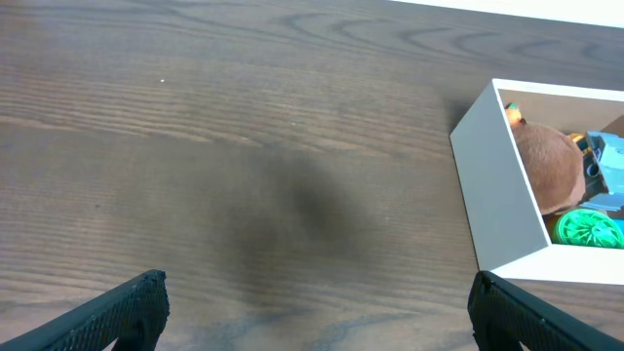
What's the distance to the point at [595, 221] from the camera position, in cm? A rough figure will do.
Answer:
Maybe 29 centimetres.
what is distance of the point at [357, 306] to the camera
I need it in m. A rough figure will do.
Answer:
Close to 0.30 metres.
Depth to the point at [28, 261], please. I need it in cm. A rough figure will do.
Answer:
I'd estimate 29 centimetres.
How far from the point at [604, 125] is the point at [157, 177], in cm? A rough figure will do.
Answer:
Best guess: 54 centimetres.
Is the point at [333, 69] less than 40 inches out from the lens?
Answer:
yes
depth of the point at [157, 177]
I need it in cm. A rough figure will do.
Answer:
35 centimetres, roughly.
